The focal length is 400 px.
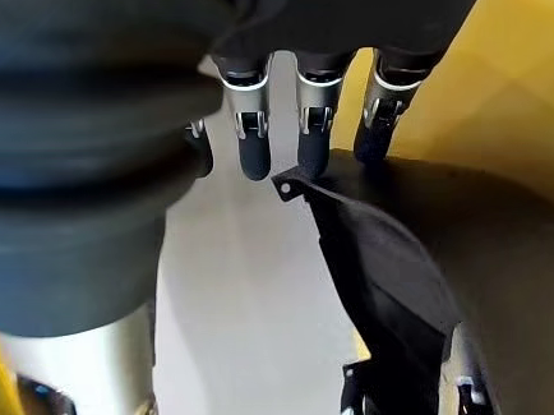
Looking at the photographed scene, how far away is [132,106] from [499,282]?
8.8 centimetres

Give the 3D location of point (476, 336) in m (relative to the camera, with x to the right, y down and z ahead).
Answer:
(0.044, 0.029, 0.086)

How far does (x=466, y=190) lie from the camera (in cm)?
11.7

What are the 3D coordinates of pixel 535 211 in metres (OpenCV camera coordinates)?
(0.073, 0.001, 0.111)

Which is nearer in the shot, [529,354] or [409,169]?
[529,354]

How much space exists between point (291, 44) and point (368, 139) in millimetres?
76

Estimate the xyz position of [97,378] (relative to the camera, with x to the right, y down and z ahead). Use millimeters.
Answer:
(-33, 32, 74)

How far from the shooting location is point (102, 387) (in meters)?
0.07

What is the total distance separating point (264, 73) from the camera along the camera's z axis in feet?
0.45

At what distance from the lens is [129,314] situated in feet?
0.23

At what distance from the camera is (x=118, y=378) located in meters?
0.08

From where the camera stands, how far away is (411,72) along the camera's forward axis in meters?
0.11

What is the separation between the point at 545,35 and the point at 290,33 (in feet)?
0.38

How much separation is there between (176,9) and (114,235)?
0.101 ft

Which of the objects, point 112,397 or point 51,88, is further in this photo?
point 112,397

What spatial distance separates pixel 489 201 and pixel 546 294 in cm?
2.9

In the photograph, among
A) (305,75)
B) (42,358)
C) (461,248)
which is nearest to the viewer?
(42,358)

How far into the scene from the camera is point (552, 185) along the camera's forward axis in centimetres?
14.6

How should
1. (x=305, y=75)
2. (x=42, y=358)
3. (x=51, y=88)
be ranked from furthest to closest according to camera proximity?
(x=305, y=75) > (x=42, y=358) > (x=51, y=88)

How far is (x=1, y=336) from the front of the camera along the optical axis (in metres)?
0.07

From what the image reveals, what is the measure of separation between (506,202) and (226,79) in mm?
95

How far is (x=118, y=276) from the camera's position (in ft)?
0.21

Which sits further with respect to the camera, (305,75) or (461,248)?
(305,75)
